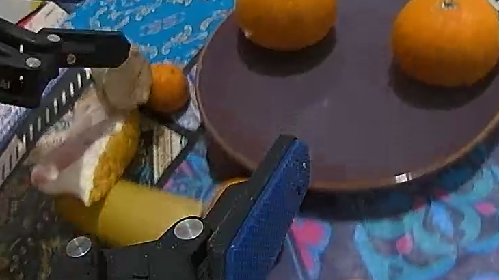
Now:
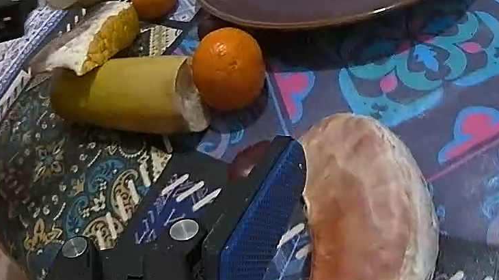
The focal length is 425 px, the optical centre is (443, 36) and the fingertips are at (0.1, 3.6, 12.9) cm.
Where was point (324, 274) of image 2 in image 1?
out of view
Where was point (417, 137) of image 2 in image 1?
out of view
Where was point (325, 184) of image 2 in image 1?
out of view
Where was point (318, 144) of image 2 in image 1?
out of view
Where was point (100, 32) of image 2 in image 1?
[105, 153]
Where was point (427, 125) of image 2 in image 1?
out of view
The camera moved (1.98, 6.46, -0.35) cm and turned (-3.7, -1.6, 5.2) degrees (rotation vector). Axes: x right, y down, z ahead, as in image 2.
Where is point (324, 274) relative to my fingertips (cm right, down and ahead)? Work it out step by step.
Same point in image 1: out of view, so can't triangulate
Estimated depth ≈ 11.5 cm
Right of the camera ≈ -3.8 cm
Down from the camera ≈ 7.5 cm
Offset = (right, down, depth) − fingertips = (-3.8, 7.5, 11.5) − (0.1, 3.6, 12.9) = (-3.9, 3.9, -1.4) cm
Between the fingers? no
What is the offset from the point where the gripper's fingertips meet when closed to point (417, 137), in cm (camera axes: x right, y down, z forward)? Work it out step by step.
Same point in image 1: out of view, so can't triangulate
Estimated depth ≈ 16.9 cm
Right of the camera = (x − centre x) × depth / focal length = (417 − 443) × 16.9 / 425 = -1.0 cm
Down from the camera = (y − centre y) × depth / focal length = (137 − 36) × 16.9 / 425 = 4.0 cm
Offset = (right, down, depth) − fingertips = (-1.0, 4.0, 16.9) − (0.1, 3.6, 12.9) = (-1.1, 0.4, 4.0) cm
Between the fingers? no
